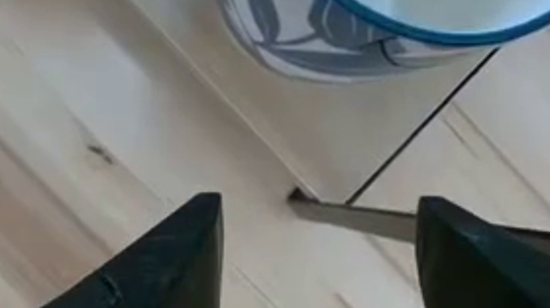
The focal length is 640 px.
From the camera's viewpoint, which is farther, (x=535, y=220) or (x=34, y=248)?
(x=535, y=220)

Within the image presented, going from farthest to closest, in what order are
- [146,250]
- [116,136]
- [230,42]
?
1. [116,136]
2. [230,42]
3. [146,250]

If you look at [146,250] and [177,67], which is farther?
[177,67]

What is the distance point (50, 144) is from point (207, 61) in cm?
7.8

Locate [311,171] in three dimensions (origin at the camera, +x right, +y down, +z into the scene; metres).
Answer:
(0.013, 0.006, 0.233)

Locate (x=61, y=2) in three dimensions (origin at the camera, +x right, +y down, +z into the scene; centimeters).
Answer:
(-8.8, -6.2, 25.6)

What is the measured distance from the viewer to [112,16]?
261mm

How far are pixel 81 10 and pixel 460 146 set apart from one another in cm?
17.6

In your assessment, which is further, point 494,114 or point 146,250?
point 494,114

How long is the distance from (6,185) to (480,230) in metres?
0.21

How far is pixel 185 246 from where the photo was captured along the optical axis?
0.273 feet

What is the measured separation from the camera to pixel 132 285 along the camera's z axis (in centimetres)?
7.2

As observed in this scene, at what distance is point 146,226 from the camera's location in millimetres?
261

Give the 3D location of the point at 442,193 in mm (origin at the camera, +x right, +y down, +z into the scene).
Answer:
(75, 17, 289)

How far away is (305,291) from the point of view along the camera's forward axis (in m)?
0.28

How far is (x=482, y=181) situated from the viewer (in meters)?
0.29

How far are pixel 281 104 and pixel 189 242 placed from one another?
0.15 metres

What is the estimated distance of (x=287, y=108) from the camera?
231 mm

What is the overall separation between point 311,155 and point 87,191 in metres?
0.09

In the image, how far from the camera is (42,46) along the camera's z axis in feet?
0.83

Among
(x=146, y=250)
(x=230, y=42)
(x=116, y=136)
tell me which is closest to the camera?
(x=146, y=250)

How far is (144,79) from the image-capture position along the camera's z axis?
10.36 inches

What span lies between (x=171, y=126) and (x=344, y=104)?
0.07 meters
